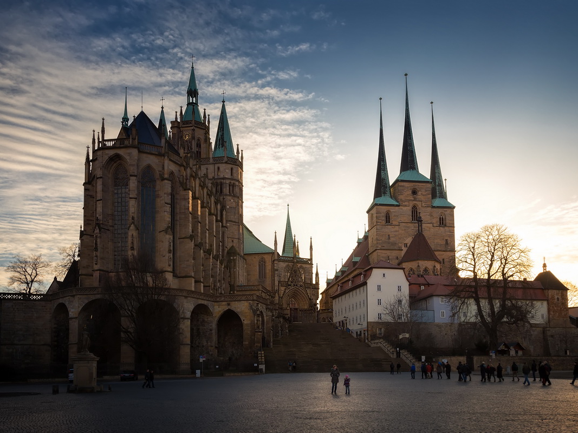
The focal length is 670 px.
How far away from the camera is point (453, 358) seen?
58.3m

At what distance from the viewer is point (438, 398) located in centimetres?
2659

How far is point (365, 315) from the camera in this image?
78.7 m

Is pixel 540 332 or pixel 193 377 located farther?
pixel 540 332

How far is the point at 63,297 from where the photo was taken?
58.0 metres

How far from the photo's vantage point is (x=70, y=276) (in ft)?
233

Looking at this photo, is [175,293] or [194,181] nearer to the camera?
[175,293]

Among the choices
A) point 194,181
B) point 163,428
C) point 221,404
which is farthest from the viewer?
point 194,181

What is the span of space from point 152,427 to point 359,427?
5450 mm

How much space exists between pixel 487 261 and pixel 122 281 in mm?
32668

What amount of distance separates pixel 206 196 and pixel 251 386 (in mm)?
39254

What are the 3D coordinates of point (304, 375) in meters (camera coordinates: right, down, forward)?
(1.17, 11.90, 50.30)

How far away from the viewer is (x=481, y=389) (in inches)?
1273

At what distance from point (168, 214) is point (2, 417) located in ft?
134

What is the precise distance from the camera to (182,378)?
51964 mm

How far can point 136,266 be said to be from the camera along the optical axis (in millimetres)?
57156

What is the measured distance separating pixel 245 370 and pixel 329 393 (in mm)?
28241

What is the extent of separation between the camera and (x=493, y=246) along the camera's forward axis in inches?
2422

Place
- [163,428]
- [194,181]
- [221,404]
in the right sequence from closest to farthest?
1. [163,428]
2. [221,404]
3. [194,181]

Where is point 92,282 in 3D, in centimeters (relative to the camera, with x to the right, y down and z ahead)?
(-1722, 578, 5950)

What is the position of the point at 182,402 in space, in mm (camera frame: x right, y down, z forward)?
(-4053, 7125, 25810)

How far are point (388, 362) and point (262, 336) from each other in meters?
12.5

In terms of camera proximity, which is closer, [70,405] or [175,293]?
[70,405]
